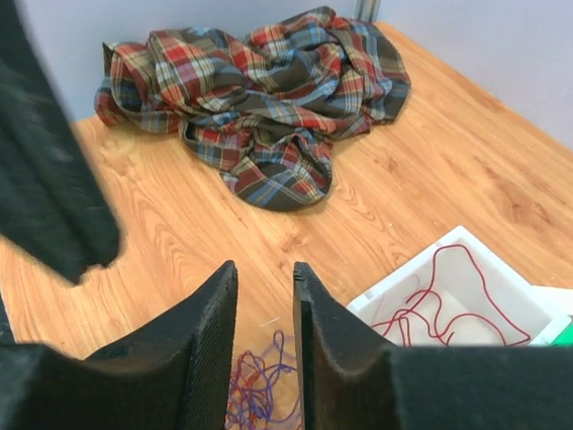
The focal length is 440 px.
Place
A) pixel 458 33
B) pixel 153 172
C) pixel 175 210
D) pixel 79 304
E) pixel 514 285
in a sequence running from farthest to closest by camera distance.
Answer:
pixel 458 33 > pixel 153 172 > pixel 175 210 > pixel 79 304 > pixel 514 285

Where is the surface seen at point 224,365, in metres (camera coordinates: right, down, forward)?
(-0.016, 0.039, 0.111)

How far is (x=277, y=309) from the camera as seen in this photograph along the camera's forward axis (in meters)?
0.435

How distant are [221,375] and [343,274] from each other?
14.41 inches

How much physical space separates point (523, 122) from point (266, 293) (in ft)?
1.537

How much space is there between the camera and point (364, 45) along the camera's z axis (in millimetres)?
626

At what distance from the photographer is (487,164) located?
578 mm

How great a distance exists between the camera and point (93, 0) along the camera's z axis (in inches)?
21.25

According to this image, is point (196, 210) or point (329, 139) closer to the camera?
point (196, 210)

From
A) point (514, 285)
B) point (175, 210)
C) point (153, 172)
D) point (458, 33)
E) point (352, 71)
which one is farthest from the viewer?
point (458, 33)

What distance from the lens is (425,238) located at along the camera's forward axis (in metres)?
0.498

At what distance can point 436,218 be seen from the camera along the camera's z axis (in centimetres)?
51.7

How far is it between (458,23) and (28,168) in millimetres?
736

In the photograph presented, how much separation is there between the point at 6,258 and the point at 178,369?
47.9 centimetres

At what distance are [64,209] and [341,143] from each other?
0.529m

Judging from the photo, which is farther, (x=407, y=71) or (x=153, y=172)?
(x=407, y=71)

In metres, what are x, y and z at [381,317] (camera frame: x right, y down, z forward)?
(0.087, 0.094, 0.399)

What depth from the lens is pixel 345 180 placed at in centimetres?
54.6

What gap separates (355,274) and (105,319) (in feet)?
0.838

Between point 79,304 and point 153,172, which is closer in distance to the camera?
point 79,304

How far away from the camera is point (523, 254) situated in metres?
0.491

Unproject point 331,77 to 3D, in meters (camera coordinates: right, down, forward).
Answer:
(0.059, -0.178, 0.563)

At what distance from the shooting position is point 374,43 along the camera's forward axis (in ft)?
2.101
